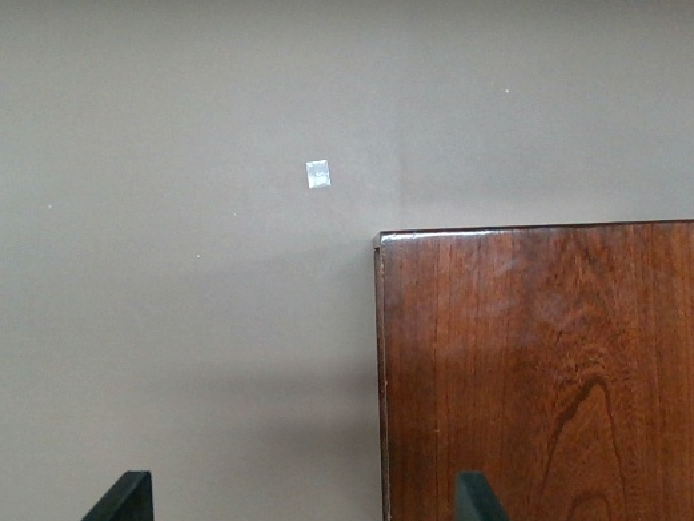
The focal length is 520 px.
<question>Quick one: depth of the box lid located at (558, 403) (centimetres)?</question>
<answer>38.0</answer>
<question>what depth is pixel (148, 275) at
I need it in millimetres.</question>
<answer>589</answer>
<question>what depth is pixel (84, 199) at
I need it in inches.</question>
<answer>23.2</answer>
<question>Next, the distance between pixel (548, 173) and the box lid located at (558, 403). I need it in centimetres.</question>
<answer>29.5</answer>
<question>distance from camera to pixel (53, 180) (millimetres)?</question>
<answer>588</answer>
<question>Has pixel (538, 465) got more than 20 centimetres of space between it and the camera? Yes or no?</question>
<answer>yes</answer>
